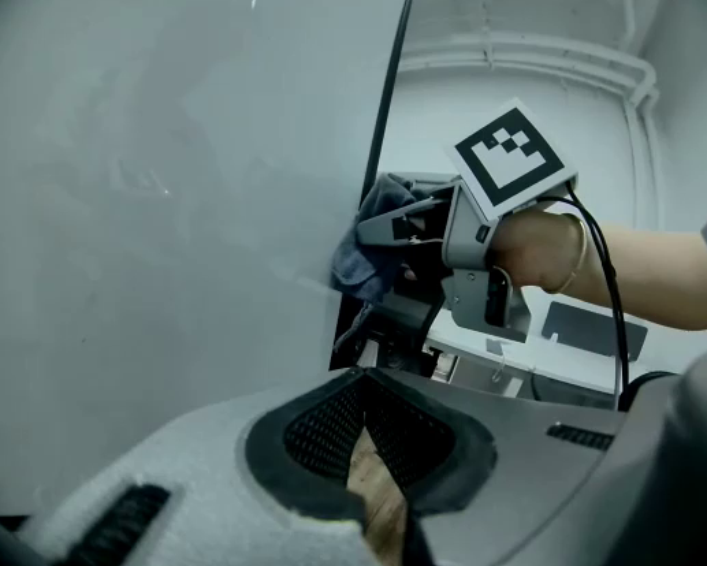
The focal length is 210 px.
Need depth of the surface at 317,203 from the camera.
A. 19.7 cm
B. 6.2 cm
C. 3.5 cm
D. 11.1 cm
A

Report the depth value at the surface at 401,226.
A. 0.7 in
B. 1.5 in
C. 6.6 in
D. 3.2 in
C

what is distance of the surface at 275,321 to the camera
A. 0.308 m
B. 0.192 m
B

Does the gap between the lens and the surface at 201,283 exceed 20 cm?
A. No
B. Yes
A

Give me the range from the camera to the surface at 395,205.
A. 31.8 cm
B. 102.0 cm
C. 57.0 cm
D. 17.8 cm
D

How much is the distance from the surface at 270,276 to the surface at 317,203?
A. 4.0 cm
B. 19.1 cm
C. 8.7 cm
C

